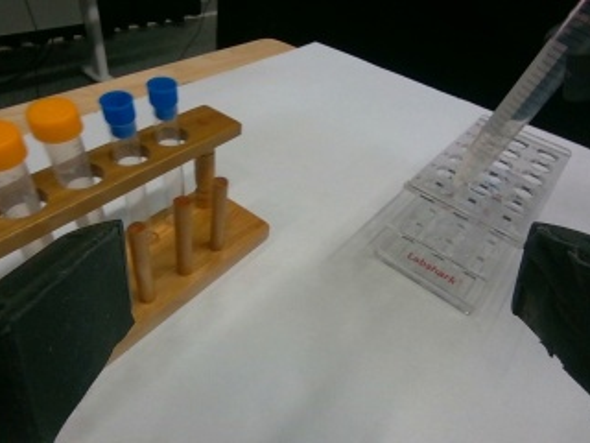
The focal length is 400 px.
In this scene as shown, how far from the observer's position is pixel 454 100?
564mm

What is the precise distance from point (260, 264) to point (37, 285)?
0.229 m

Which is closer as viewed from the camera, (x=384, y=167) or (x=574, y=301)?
(x=574, y=301)

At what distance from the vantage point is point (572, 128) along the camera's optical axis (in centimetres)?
89.2

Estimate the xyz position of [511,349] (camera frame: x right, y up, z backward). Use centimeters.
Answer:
(14.3, -8.5, -26.6)

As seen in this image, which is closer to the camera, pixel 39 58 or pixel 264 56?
pixel 264 56

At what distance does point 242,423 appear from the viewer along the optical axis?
207mm

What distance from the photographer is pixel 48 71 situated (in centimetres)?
172.1

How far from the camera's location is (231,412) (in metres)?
0.210

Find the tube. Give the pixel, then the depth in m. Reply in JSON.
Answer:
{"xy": [530, 87], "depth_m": 0.194}

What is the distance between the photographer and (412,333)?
26.5 cm

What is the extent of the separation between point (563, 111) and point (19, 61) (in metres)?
2.073

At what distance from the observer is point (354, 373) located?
0.778 feet

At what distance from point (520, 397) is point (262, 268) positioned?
180 mm

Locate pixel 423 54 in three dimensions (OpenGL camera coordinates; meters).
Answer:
(0.318, 0.415, -1.001)

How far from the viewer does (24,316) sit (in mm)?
58

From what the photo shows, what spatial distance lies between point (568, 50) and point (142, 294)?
0.243m

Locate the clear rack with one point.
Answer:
(469,222)

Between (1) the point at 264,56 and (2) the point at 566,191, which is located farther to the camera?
(1) the point at 264,56
